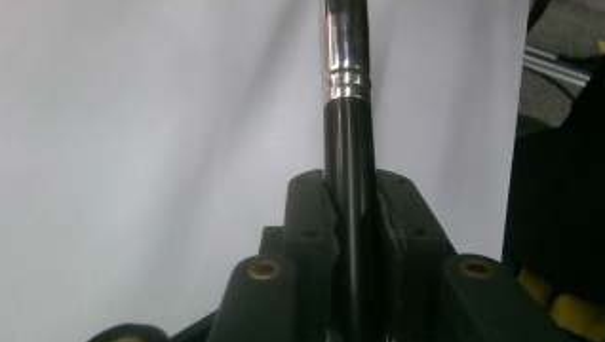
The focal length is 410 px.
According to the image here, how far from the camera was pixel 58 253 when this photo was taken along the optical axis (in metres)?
0.150

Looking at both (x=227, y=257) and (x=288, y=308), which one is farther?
(x=227, y=257)

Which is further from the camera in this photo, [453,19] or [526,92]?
[526,92]

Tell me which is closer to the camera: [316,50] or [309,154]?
[309,154]

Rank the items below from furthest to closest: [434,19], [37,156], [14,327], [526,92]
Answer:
1. [526,92]
2. [434,19]
3. [37,156]
4. [14,327]

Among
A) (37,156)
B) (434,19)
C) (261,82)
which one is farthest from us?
(434,19)

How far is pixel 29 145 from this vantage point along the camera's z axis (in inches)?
6.64

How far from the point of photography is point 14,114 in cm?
17.4

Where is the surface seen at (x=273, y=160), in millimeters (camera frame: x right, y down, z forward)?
(-13, -5, 181)

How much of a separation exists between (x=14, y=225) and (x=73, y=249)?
0.024 meters

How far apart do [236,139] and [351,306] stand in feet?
0.378

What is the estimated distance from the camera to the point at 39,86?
0.598ft

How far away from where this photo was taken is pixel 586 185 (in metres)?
0.275

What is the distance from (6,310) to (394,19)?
22.4 centimetres

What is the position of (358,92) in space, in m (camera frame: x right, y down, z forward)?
(0.013, -0.019, 0.097)

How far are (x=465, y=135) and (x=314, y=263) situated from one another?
15.5 cm

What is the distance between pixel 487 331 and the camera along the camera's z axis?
53mm

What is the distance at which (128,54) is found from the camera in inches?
7.76

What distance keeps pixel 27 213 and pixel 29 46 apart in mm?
85

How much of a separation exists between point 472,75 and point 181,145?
156 mm

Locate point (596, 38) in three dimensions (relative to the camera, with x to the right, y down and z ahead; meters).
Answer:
(0.935, -0.421, 1.298)

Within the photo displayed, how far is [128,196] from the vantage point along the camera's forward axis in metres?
0.164

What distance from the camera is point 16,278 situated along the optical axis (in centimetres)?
14.4
